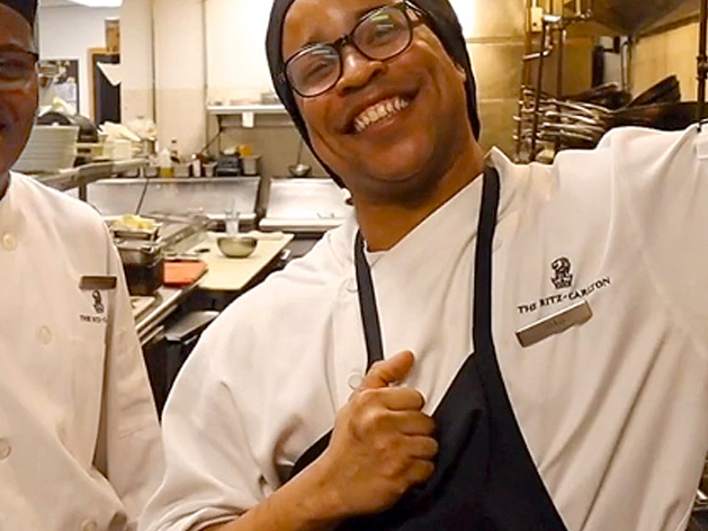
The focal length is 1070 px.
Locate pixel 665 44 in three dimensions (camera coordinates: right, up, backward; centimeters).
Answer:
(126, 89, -434)

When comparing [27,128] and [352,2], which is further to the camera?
[27,128]

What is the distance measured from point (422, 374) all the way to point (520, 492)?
16 cm

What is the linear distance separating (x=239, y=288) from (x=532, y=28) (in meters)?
2.03

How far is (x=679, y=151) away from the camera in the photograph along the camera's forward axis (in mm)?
1130

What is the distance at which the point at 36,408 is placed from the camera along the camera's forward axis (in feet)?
5.36

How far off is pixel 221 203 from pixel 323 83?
6.42 metres

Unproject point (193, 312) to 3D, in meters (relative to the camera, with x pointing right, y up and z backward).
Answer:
(-0.67, -0.20, -4.47)

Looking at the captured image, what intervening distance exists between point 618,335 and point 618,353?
0.06 feet

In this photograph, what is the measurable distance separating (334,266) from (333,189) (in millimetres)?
6417

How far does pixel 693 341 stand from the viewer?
1.11 metres

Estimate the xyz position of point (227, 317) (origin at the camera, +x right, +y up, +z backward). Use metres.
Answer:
(-0.15, -0.06, -1.29)

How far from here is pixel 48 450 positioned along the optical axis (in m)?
1.63

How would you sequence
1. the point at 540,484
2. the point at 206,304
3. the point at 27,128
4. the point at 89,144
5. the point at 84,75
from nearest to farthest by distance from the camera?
1. the point at 540,484
2. the point at 27,128
3. the point at 206,304
4. the point at 89,144
5. the point at 84,75

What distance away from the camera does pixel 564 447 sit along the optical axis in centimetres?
111

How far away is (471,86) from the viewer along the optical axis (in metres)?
1.29

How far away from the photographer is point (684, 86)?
4.00m

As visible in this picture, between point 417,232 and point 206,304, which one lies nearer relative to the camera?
point 417,232

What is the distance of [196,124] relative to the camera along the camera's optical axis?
8126 millimetres

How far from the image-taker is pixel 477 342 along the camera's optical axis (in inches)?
45.0

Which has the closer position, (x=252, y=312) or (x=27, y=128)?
(x=252, y=312)

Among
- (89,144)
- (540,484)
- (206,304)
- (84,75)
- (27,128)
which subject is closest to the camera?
(540,484)

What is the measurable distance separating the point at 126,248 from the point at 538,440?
308 cm
